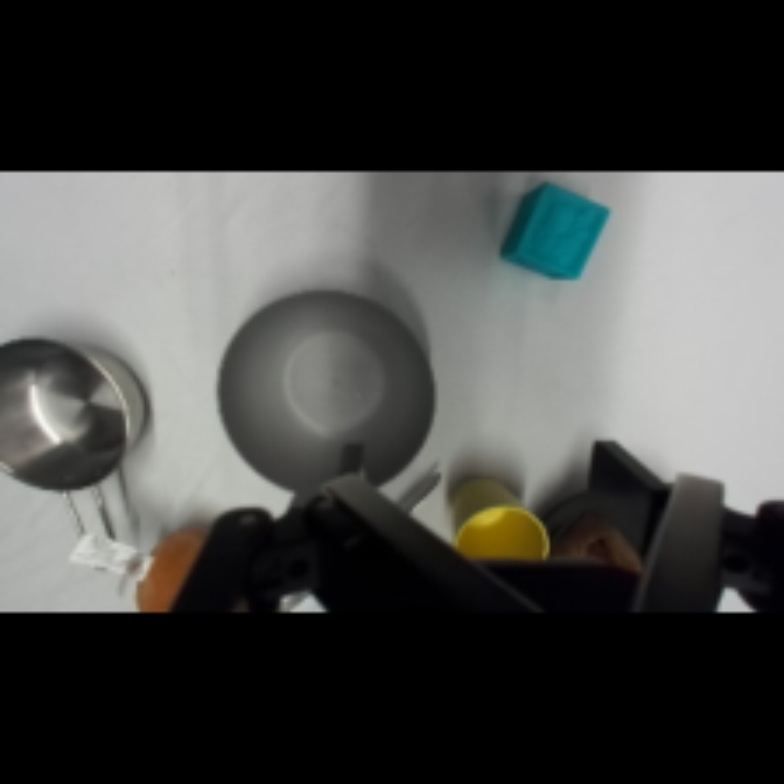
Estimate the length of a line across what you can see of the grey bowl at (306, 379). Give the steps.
Actual size ≈ 17.3 cm
Opposite edges: (222, 392), (435, 392)
Size in the image = 435 - 222 = 213 px
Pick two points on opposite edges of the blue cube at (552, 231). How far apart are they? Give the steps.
Actual size ≈ 6.1 cm
Opposite edges: (519, 218), (593, 249)
Size in the image = sqrt((593 - 519)^2 + (249 - 218)^2) = 80 px
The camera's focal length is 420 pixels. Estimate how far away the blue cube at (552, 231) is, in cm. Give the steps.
Depth = focal length * actual size / size in the image = 420 * 6.1 / 80 = 32.0 cm
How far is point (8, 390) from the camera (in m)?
0.371
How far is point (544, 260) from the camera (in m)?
0.326
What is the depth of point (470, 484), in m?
0.411
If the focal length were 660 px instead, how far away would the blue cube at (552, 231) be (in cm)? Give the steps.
Depth = focal length * actual size / size in the image = 660 * 6.1 / 80 = 50.3 cm
